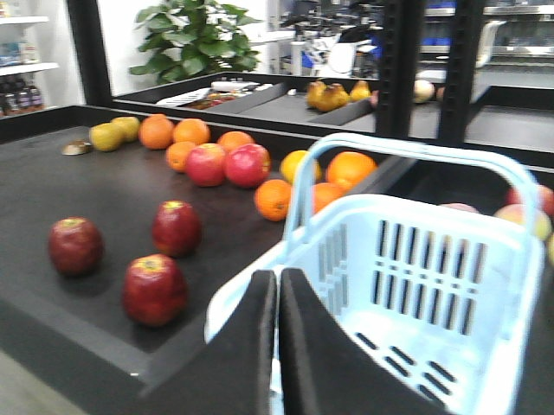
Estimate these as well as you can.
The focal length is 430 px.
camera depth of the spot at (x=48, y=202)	35 inches
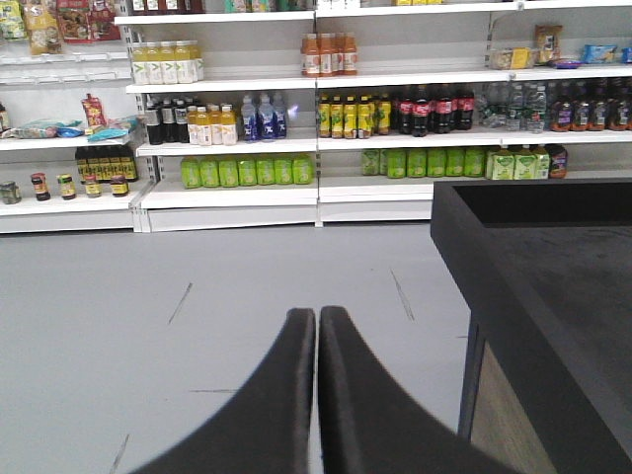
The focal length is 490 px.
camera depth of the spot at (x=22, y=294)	78 inches
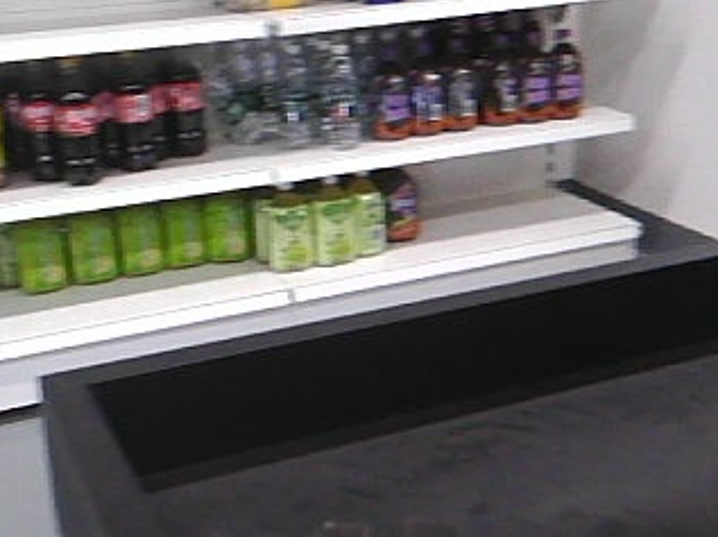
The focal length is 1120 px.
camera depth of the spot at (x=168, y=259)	100 inches
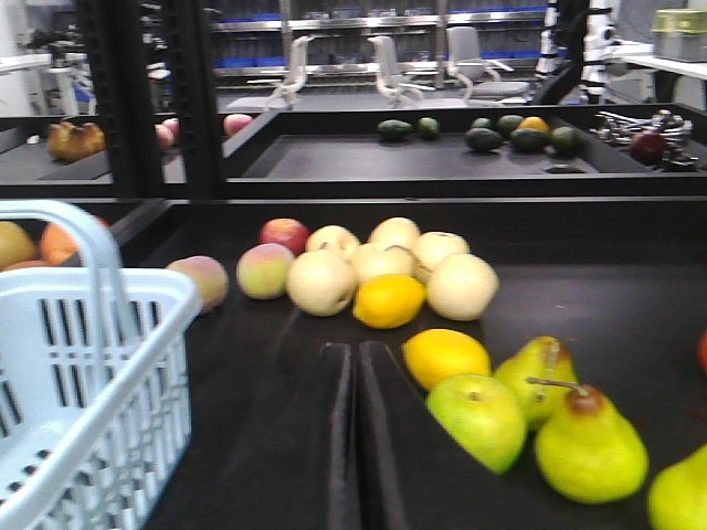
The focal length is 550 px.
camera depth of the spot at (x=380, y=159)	55 inches
